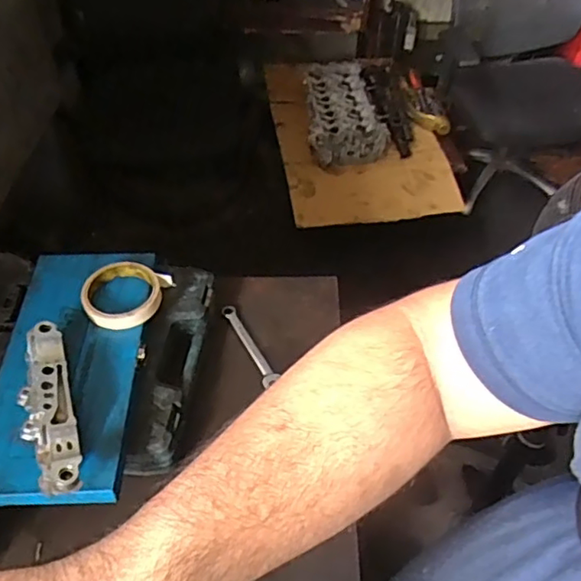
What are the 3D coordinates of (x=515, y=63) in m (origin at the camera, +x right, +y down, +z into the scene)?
(0.801, -0.806, 2.039)

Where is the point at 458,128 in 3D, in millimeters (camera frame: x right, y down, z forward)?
(605, -585, 2066)

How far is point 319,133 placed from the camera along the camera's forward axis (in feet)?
5.915

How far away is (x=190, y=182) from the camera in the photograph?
2.051 meters

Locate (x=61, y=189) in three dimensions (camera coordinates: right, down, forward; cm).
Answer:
(-72.6, -31.9, 181.7)

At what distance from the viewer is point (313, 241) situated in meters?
2.299

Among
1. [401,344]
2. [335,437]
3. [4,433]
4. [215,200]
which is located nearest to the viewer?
[335,437]

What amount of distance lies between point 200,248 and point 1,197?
930 millimetres

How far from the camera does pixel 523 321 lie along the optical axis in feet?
0.916

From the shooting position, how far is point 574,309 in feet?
0.856

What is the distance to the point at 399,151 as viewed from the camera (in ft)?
6.081

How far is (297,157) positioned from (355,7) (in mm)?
750

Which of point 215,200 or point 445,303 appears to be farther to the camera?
point 215,200

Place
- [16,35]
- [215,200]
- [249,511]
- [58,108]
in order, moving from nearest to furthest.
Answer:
1. [249,511]
2. [16,35]
3. [58,108]
4. [215,200]

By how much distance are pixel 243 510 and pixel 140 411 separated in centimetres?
39.5

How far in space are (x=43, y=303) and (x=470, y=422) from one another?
554 mm

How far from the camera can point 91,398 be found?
59.4 centimetres

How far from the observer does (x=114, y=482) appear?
550 millimetres

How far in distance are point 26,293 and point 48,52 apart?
1.234 m

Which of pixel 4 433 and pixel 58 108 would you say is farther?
pixel 58 108

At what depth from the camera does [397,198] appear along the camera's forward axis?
1782mm

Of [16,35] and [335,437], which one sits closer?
[335,437]

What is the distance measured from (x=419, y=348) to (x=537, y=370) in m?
0.067
